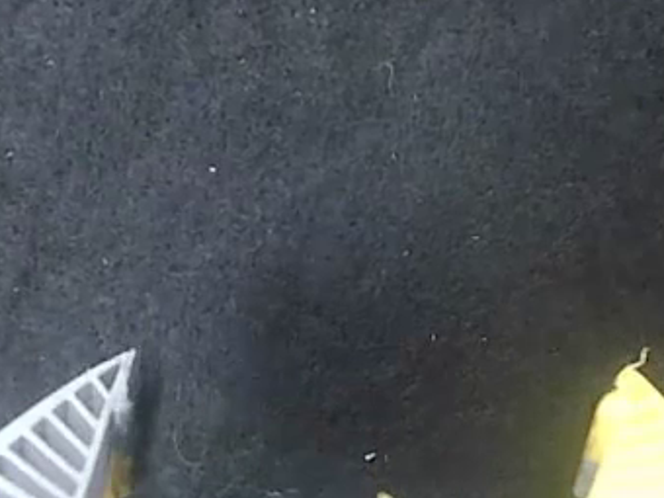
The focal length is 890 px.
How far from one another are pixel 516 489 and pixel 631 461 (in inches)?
1.89

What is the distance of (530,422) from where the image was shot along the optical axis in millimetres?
159

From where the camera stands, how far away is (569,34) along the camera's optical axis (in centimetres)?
15.6

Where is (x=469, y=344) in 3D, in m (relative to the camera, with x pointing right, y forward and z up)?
(0.024, 0.157, -0.017)

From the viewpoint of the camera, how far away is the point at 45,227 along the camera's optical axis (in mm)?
147

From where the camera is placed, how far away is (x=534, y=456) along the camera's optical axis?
0.159 m

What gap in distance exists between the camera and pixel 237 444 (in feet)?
0.502

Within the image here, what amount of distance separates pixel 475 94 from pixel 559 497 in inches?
2.81

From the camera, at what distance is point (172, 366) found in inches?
5.95

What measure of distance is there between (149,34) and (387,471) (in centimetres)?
8.6

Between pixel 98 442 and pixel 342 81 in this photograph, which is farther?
pixel 342 81

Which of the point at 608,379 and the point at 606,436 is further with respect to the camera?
the point at 608,379

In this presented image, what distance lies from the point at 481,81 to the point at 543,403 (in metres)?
0.057

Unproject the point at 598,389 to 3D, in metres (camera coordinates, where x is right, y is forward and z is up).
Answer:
(0.046, 0.160, -0.024)

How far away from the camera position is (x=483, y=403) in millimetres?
158

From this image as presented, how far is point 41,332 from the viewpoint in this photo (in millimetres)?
148

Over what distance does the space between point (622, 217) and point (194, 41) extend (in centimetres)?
7.9

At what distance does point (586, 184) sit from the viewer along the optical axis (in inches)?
6.22

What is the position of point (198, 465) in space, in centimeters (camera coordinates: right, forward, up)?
(-2.3, 15.3, -3.8)

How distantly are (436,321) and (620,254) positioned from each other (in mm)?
34
